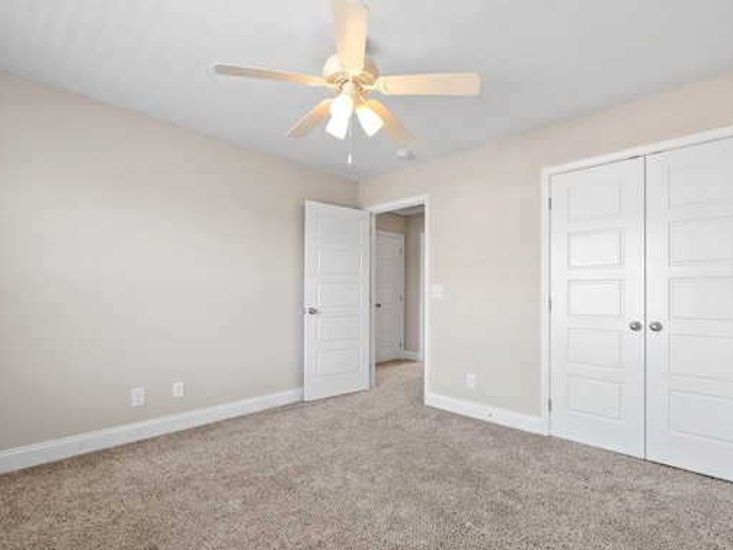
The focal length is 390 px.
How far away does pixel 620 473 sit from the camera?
2339 mm

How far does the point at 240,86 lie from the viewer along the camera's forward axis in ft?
8.62

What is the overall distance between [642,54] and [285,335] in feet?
11.5

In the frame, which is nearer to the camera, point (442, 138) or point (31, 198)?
point (31, 198)

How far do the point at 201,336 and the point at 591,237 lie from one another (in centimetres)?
325

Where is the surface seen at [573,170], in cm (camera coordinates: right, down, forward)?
(160, -80, 296)

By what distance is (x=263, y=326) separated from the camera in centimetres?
382

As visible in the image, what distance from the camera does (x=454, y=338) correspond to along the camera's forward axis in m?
3.71

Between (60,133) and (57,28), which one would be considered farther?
(60,133)

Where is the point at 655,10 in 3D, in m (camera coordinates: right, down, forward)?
(1.36, -1.24, 1.82)

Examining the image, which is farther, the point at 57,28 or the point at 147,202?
the point at 147,202

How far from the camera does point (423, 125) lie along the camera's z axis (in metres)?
3.14

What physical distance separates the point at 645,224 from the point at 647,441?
1.47 metres

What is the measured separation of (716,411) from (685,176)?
1.48 meters

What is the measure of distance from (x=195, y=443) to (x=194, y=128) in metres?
2.52

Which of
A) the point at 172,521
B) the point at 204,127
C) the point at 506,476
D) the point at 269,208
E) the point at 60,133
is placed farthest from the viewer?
the point at 269,208

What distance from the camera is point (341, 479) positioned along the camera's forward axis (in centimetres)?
232

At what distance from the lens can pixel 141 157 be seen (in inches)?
123

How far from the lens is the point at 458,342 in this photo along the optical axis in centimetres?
366

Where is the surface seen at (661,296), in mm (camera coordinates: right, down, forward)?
(1959, 143, 2499)

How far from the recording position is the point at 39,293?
2639 millimetres

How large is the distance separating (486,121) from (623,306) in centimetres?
170

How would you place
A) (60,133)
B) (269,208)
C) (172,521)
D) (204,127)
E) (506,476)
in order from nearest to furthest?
1. (172,521)
2. (506,476)
3. (60,133)
4. (204,127)
5. (269,208)
